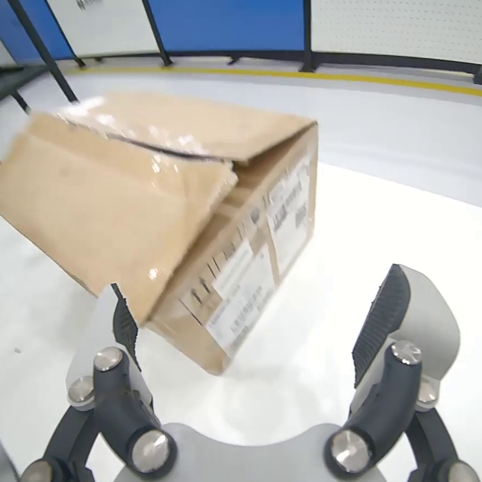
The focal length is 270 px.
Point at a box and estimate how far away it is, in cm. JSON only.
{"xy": [189, 203], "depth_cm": 18.7}
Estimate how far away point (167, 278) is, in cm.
17.3
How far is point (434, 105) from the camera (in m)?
1.514
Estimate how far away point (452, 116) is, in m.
1.438
